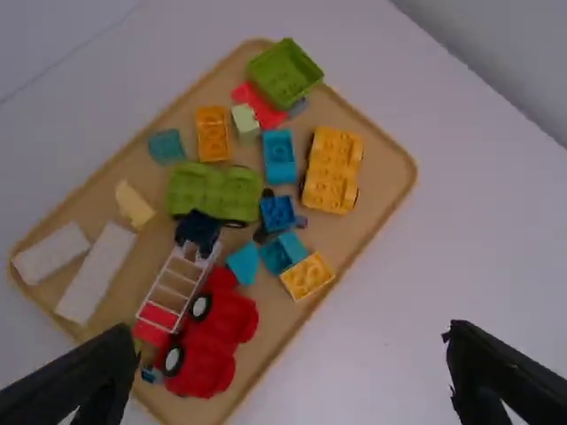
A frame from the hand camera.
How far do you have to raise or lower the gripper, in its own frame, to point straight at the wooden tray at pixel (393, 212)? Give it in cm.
down: 9.9

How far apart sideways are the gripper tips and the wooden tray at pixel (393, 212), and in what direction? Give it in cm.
right: 11.7

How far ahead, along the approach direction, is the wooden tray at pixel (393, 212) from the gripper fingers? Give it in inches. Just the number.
11.3

